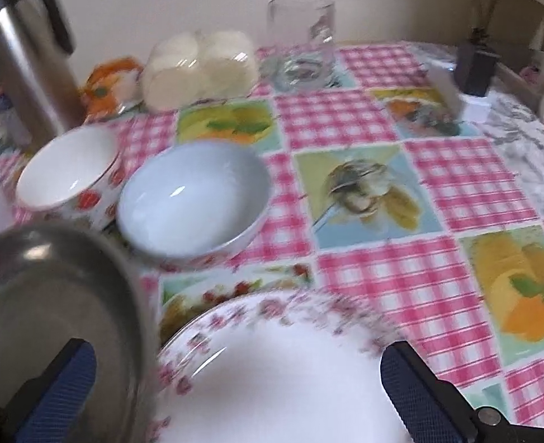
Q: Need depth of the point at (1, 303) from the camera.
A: 211 millimetres
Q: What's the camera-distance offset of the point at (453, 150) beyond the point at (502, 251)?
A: 86 millimetres
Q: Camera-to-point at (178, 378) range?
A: 192 millimetres
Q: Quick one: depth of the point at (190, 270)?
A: 261 millimetres
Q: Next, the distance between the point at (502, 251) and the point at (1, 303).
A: 429 millimetres
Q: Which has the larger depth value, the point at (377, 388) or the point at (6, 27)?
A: The point at (6, 27)
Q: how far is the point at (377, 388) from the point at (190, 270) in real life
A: 162 millimetres
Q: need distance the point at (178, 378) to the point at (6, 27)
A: 441 millimetres
